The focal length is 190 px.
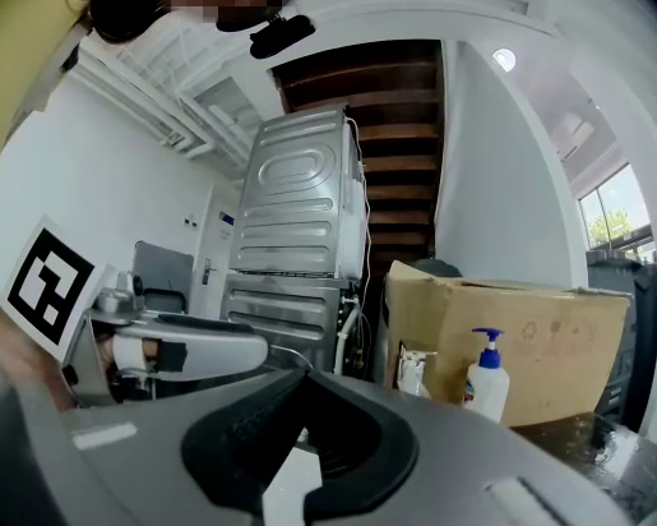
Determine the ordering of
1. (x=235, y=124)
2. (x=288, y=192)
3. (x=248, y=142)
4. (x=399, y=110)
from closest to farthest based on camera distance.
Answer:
(x=288, y=192) < (x=399, y=110) < (x=235, y=124) < (x=248, y=142)

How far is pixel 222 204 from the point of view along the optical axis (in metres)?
2.376

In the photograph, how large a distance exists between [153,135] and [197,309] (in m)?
2.031

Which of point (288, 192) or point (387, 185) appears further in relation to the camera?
point (387, 185)

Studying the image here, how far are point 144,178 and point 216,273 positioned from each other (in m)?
1.418

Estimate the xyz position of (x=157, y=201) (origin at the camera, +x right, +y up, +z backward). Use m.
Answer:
(-1.724, 0.675, -1.520)

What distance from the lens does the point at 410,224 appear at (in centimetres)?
190.3

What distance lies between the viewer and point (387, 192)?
176.6 cm

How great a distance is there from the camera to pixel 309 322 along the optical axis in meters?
0.618

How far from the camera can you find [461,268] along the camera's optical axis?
1.364 m

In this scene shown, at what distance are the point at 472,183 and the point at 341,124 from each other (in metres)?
0.997

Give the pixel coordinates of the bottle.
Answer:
(486, 384)

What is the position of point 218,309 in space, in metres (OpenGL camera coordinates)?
(-1.485, -0.622, -2.331)

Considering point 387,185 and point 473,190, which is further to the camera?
point 387,185

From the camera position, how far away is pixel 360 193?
0.835 m

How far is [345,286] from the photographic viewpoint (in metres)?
0.620

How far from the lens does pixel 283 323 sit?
638mm

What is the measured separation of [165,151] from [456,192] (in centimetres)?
284.2
